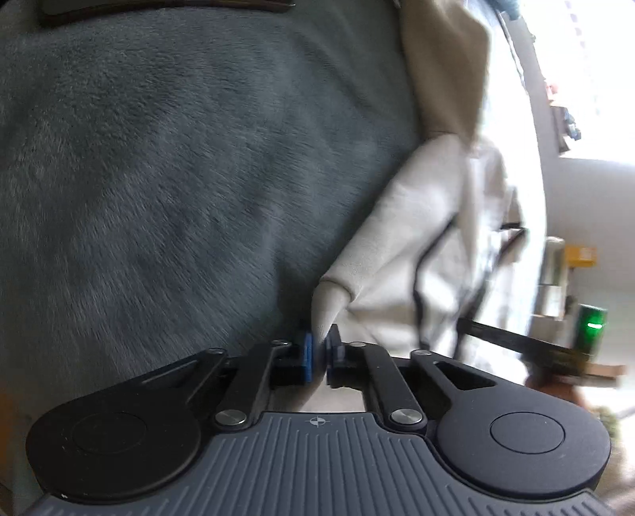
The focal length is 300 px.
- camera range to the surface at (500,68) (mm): 575
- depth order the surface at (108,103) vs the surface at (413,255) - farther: surface at (413,255)
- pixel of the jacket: (417,246)
